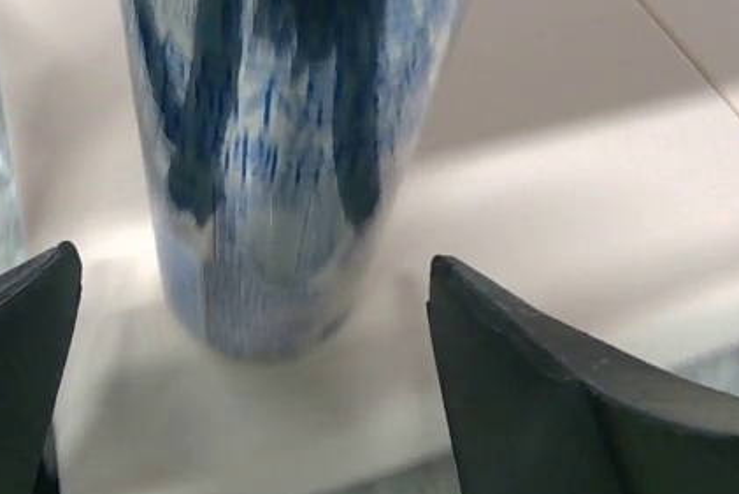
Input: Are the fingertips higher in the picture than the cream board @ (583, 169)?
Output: no
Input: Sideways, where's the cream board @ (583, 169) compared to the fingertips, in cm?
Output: right 9.8
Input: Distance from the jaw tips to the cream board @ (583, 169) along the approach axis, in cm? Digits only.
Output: 5.7
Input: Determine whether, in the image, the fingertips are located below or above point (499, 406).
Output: above
